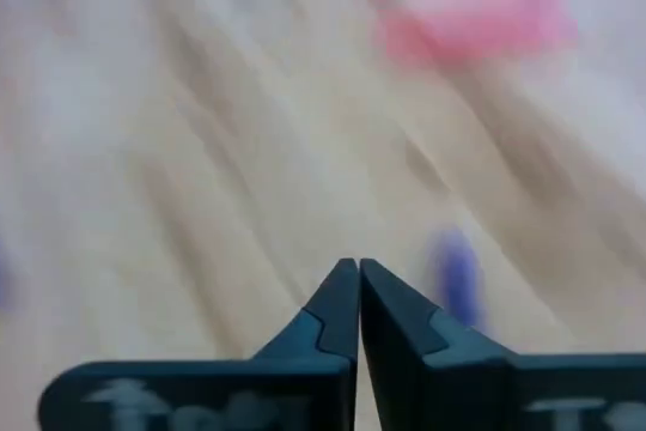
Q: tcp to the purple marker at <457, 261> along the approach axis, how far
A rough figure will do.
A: 6 cm
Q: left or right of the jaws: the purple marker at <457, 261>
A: right
